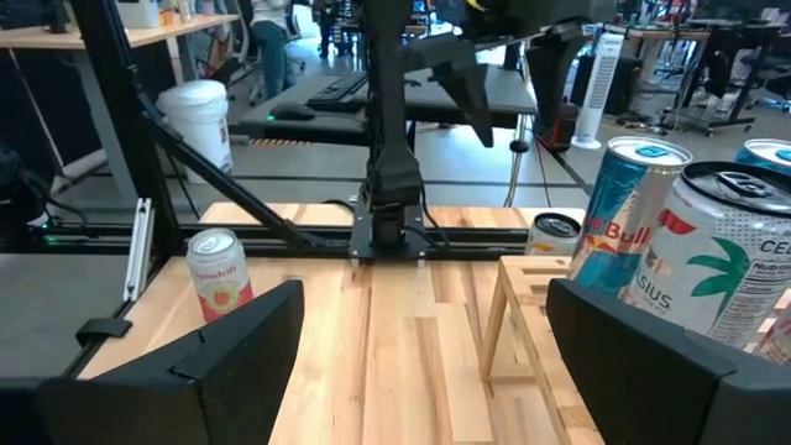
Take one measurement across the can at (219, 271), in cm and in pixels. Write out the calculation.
True size: about 6.3 cm
Opposite edges: (192, 280), (244, 264)
Apparent size = sqrt((244 - 192)^2 + (280 - 264)^2) = 54 px
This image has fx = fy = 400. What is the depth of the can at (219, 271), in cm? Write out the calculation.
Depth = focal length * true size / apparent size = 400 * 6.3 / 54 = 46.7 cm
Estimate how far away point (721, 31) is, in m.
3.511
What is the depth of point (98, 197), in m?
2.496
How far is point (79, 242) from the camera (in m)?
0.664
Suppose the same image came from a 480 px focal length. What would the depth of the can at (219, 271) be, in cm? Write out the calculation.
Depth = focal length * true size / apparent size = 480 * 6.3 / 54 = 56.0 cm
